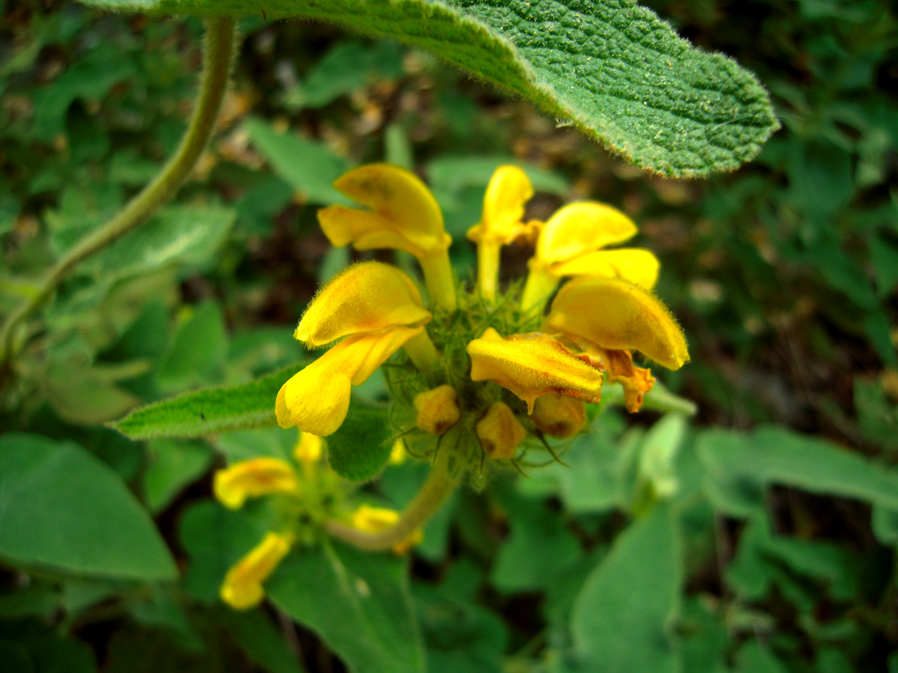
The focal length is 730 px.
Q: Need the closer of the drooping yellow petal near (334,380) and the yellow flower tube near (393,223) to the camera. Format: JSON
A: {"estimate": "drooping yellow petal"}
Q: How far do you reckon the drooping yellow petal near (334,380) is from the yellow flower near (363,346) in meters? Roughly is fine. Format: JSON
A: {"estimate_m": 0.01}
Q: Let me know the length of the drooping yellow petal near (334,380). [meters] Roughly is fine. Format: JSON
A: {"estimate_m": 0.02}
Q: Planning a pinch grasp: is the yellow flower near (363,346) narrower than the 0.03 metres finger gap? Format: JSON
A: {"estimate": true}
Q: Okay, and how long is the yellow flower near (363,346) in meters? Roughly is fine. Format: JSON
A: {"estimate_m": 0.03}
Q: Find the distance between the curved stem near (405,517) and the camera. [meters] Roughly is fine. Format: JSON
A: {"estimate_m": 0.14}
